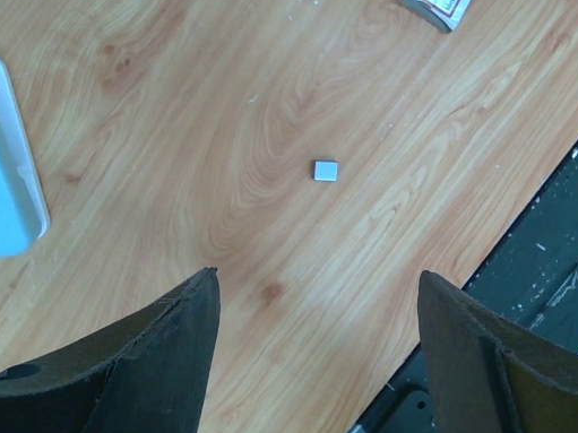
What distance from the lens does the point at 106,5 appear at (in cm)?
27.9

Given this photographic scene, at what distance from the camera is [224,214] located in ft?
1.032

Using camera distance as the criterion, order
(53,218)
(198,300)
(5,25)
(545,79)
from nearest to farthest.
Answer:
1. (198,300)
2. (5,25)
3. (53,218)
4. (545,79)

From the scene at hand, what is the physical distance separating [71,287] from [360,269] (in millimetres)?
186

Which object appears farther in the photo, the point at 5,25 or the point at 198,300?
the point at 5,25

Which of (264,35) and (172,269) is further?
(172,269)

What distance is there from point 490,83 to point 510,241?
0.373 ft

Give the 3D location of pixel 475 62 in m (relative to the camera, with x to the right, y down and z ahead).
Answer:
(0.123, -0.101, 0.314)

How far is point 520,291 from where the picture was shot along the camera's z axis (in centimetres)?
35.4

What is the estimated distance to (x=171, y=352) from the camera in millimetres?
101

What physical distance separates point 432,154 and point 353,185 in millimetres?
58

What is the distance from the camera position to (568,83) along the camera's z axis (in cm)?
32.5

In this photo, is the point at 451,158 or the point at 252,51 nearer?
the point at 252,51

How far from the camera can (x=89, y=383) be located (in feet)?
0.224

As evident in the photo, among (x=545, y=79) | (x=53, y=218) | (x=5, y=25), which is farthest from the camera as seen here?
(x=545, y=79)

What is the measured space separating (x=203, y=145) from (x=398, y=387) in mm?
226

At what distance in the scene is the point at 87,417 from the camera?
65 mm

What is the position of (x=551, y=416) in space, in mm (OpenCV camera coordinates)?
(36, 27, 63)

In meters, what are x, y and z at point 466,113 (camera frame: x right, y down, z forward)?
(0.119, -0.069, 0.321)

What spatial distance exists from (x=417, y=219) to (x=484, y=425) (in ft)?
0.830

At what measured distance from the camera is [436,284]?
0.424ft

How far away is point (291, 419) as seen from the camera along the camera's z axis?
35.6cm
